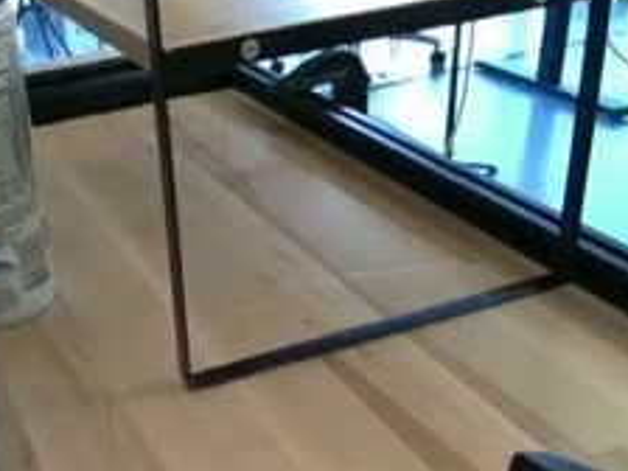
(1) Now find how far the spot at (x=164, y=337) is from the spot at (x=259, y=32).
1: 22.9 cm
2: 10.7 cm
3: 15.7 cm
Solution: 3
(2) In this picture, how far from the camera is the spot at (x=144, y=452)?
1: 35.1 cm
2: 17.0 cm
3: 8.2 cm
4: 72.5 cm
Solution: 1
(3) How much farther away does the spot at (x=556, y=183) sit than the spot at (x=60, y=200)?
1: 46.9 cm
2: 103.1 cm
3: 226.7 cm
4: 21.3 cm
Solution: 3
